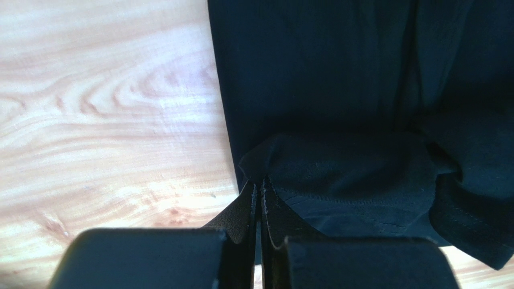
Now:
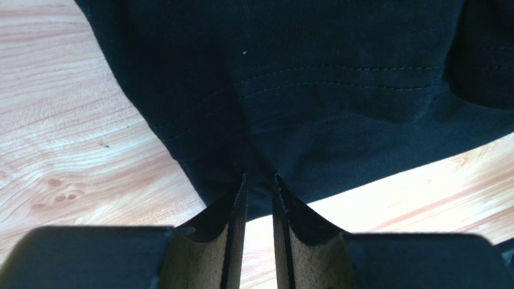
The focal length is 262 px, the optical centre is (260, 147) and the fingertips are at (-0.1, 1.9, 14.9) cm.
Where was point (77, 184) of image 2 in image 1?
[186, 214]
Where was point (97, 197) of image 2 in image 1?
[195, 225]
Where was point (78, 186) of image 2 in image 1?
[186, 216]
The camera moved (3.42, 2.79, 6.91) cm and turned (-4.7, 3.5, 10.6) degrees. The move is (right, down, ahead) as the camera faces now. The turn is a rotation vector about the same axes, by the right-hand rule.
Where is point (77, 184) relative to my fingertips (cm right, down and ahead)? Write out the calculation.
In image 1: (186, 214)
Lens distortion: small
Without the rotation = (186, 214) rotated by (4.7, -3.5, -10.6) degrees = (182, 206)
Shift in x = 182 − 77 = 105 px
Pixels from centre = 182 − 260 = -78 px
Depth = (focal length × move right − pixels from centre × move ahead) / shift = (262 × 3.42 − (-78) × 6.91) / 105 = (896.04 − (-538.98)) / 105 = 1435.02 / 105 = 13.7 cm
Right of the camera = (x − centre x) × depth / focal length = (77 − 260) × 13.7 / 262 = -9.6 cm
Down from the camera = (y − centre y) × depth / focal length = (184 − 147) × 13.7 / 262 = 1.9 cm
From the fingertips = (right, down, depth) − fingertips = (-9.6, 1.9, 13.7) − (-0.1, 1.9, 14.9) = (-9.5, 0.0, -1.2) cm
Is that point where the fingertips would close? no
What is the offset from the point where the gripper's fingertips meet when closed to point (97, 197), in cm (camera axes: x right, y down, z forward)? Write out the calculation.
In image 1: (195, 225)
Lens distortion: small
Without the rotation = (195, 225) rotated by (4.7, -3.5, -10.6) degrees = (193, 215)
Shift in x = 193 − 97 = 96 px
Pixels from centre = 193 − 260 = -67 px
Depth = (focal length × move right − pixels from centre × move ahead) / shift = (262 × 3.42 − (-67) × 6.91) / 96 = (896.04 − (-462.97)) / 96 = 1359.01 / 96 = 14.2 cm
Right of the camera = (x − centre x) × depth / focal length = (97 − 260) × 14.2 / 262 = -8.8 cm
Down from the camera = (y − centre y) × depth / focal length = (197 − 147) × 14.2 / 262 = 2.7 cm
From the fingertips = (right, down, depth) − fingertips = (-8.8, 2.7, 14.2) − (-0.1, 1.9, 14.9) = (-8.7, 0.8, -0.7) cm
Is that point where the fingertips would close? no
